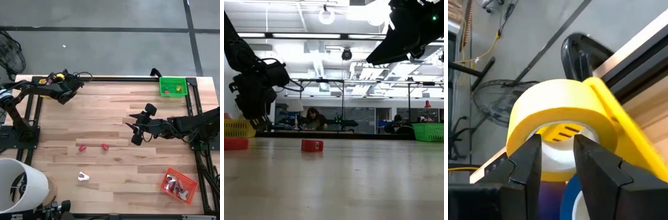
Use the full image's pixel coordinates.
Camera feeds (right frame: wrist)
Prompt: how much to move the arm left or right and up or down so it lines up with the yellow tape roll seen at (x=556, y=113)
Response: Slide 0.2 cm to the left and 2.2 cm up.

